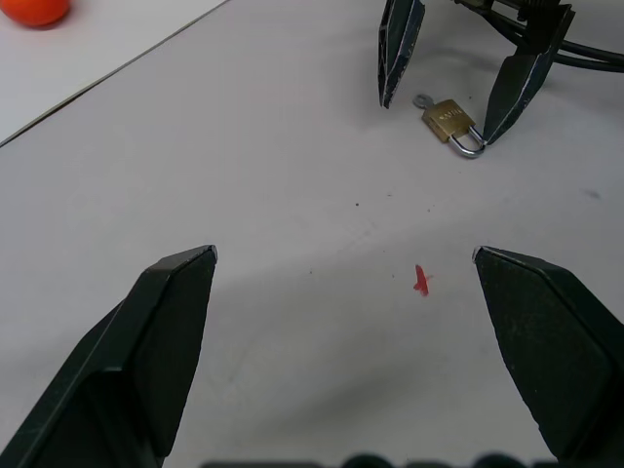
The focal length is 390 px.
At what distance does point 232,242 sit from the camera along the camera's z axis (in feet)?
0.594

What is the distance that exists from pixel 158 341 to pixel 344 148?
0.168 m

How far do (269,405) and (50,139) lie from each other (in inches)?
6.93

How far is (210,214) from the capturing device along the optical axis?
0.187 meters

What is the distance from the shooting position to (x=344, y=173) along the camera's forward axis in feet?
0.677

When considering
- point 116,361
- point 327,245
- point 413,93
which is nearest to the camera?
point 116,361

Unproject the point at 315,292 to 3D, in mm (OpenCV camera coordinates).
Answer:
(2, 26, 173)

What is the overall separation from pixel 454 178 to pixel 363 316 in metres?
0.096

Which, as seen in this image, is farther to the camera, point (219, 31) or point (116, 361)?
point (219, 31)

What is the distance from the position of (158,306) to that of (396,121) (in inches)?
7.60

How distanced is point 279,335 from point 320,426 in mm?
39

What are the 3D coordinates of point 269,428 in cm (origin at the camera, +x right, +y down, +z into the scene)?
(-1.6, 7.4, 14.5)

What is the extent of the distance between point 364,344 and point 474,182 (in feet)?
0.365

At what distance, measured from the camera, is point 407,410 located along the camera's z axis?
0.148m

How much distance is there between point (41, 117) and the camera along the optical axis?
208 mm

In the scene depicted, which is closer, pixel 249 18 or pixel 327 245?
pixel 327 245

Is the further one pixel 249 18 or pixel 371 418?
pixel 249 18

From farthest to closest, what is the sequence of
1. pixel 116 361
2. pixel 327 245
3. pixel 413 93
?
pixel 413 93 > pixel 327 245 > pixel 116 361

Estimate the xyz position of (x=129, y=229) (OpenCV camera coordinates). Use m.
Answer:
(-0.085, -0.003, 0.179)

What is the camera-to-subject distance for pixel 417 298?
17.5 cm

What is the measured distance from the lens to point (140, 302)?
0.068 metres

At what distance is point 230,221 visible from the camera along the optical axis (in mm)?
186

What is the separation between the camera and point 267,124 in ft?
0.713
